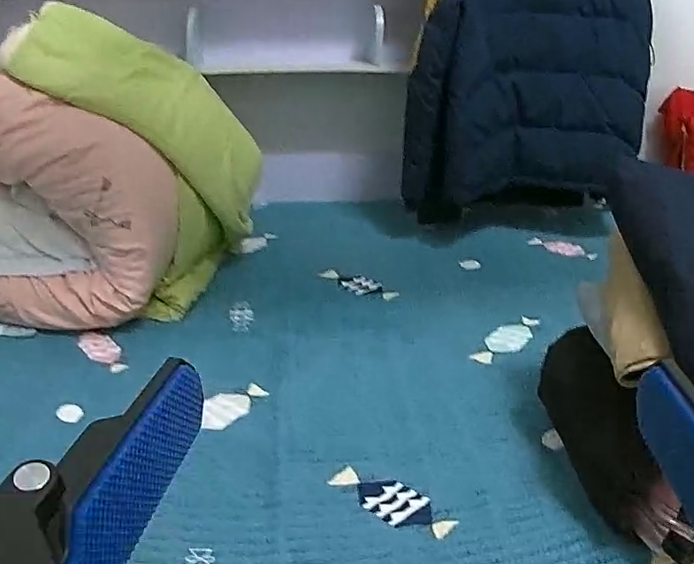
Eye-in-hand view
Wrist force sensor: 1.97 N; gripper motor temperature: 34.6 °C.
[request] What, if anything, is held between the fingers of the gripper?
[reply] Nothing is visibly held.
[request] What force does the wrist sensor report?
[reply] The wrist sensor reports a force of 1.97 N.
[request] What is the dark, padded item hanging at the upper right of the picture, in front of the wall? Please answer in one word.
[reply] Jacket
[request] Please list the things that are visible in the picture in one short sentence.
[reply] The picture shows a folded pink and green quilt, a navy puffer jacket, other dark and tan items, a red item, a white shelf, a teal patterned bed covering and two blue gripper fingers.
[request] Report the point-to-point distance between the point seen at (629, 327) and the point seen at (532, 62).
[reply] 73.4 cm.
